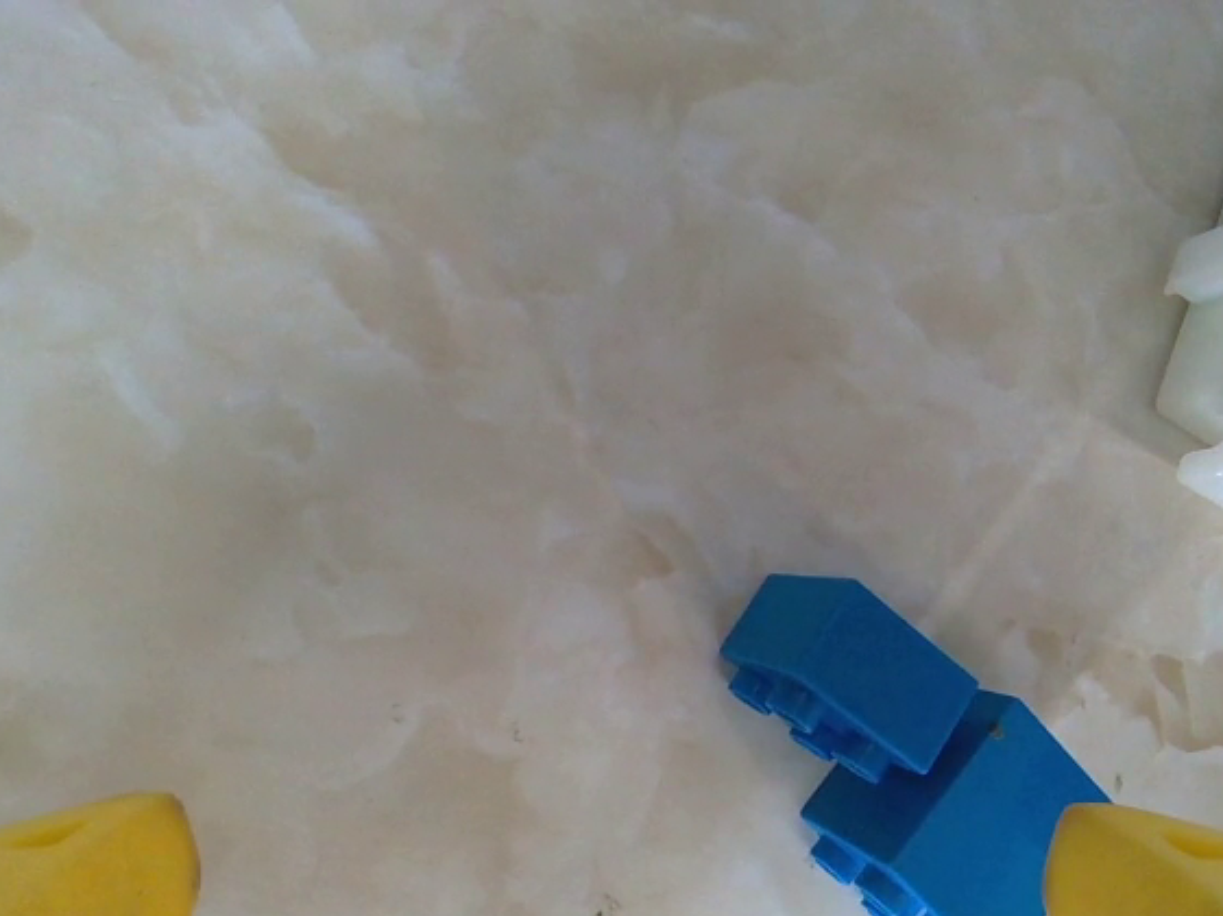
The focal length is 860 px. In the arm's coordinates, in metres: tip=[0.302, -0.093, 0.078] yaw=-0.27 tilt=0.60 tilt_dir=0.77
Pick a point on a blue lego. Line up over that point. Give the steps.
Blue lego: at (818, 653)
Going straight down, the gripper lands at: (501, 736)
Offset right in the image ~ 0.046 m
Offset up in the image ~ 0.017 m
Image right, in the arm's axes = (cos(yaw), sin(yaw)) = (cos(-0.27), sin(-0.27)) = (0.964, -0.267)
Image up, in the arm's axes = (-sin(yaw), cos(yaw)) = (0.267, 0.964)
Move = offset right * image right + offset up * image up = 0.046 * (0.964, -0.267) + 0.017 * (0.267, 0.964) = (0.049, 0.004) m
New position = tip + move = (0.302, -0.093) + (0.049, 0.004) = (0.351, -0.089) m
Distance to move = sqrt(0.049**2 + 0.004**2) = 0.049 m
Already lined up (within 0.02 m)? 0.049 >= 0.02, so no
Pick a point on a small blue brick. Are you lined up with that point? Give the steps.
Small blue brick: at (945, 849)
Going straight down, the gripper lands at: (501, 736)
Offset right in the image ~ 0.070 m
Offset up in the image ~ -0.017 m
Image right, in the arm's axes = (cos(yaw), sin(yaw)) = (cos(-0.27), sin(-0.27)) = (0.964, -0.267)
Image up, in the arm's axes = (-sin(yaw), cos(yaw)) = (0.267, 0.964)
Move = offset right * image right + offset up * image up = 0.070 * (0.964, -0.267) + (-0.017) * (0.267, 0.964) = (0.063, -0.035) m
New position = tip + move = (0.302, -0.093) + (0.063, -0.035) = (0.365, -0.128) m
Distance to move = sqrt(0.063**2 + (-0.035)**2) = 0.072 m
Lined up (within 0.02 m)? 0.072 >= 0.02, so no
